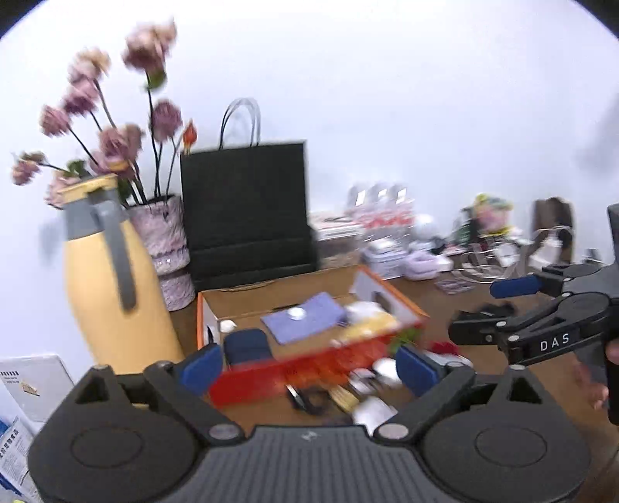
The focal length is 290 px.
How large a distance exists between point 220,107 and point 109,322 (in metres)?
0.502

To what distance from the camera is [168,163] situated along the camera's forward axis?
0.532 m

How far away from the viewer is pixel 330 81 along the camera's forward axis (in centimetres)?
57.4

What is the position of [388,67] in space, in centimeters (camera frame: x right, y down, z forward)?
(20.4, -54.8, 58.4)

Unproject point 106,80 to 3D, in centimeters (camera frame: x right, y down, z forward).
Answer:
(-46.4, -44.9, 41.3)

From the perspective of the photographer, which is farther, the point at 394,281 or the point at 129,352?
the point at 394,281

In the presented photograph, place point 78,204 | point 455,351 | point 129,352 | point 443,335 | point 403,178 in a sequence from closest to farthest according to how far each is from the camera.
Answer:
point 78,204, point 129,352, point 455,351, point 443,335, point 403,178

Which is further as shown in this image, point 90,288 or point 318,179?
point 318,179

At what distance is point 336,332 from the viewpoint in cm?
49.5

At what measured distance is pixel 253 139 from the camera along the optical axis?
0.591 metres

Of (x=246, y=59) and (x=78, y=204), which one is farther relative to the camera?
(x=246, y=59)

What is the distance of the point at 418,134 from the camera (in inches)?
27.12

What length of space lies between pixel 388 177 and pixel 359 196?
10.5 centimetres

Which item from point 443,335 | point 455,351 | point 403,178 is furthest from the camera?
point 403,178

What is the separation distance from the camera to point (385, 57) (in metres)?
0.571

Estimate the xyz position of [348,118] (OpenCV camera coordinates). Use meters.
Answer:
(0.095, -0.389, 0.625)

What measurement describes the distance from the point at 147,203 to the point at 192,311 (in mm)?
244

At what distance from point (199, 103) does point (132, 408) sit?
2.135 feet

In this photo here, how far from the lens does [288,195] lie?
55.9 cm

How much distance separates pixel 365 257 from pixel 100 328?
0.564m

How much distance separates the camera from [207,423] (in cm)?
6.2

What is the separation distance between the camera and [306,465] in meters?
0.049

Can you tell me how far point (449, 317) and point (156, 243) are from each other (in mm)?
591
